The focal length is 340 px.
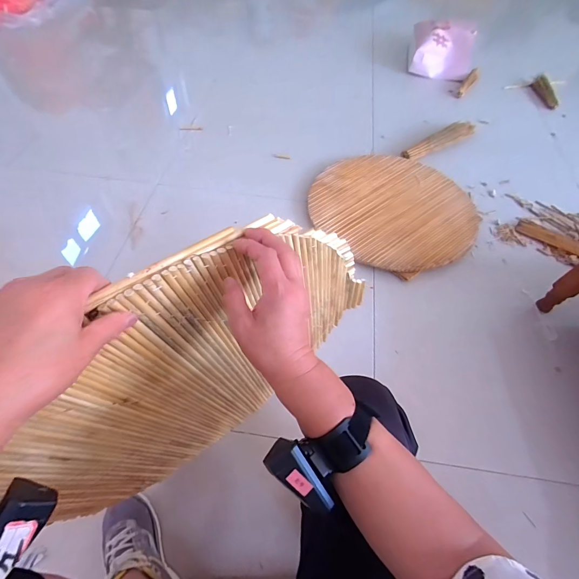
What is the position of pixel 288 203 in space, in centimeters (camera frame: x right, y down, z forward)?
(-0.5, -29.6, 116.4)

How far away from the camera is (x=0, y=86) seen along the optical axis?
1.951 meters

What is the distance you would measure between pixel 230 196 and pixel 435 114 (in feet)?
3.225

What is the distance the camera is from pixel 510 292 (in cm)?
96.4

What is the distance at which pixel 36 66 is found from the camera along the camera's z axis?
6.942 ft

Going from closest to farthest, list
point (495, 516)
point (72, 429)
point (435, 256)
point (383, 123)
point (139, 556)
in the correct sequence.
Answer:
1. point (72, 429)
2. point (139, 556)
3. point (495, 516)
4. point (435, 256)
5. point (383, 123)

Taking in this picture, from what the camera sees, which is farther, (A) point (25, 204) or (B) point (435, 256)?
(A) point (25, 204)

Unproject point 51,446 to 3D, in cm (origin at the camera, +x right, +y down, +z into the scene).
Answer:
(-26.3, 17.3, 37.2)

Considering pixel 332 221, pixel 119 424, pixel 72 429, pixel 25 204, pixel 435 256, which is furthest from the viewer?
pixel 25 204

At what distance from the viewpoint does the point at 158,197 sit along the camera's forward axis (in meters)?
1.179

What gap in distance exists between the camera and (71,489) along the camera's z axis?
0.453 meters

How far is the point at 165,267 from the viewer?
0.309 meters

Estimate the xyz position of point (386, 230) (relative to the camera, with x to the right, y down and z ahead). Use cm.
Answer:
(31.2, -18.7, 107.5)

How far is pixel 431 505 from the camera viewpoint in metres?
0.284

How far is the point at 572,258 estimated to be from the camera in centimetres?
97.1

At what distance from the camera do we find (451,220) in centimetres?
108.2

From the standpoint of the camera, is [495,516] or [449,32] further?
[449,32]

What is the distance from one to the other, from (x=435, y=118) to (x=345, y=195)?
66.8 centimetres

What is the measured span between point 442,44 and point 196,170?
4.308 feet

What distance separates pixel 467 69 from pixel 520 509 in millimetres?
1833

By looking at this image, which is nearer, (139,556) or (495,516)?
(139,556)

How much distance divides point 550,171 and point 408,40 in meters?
1.071

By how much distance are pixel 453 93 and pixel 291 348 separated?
66.49 inches
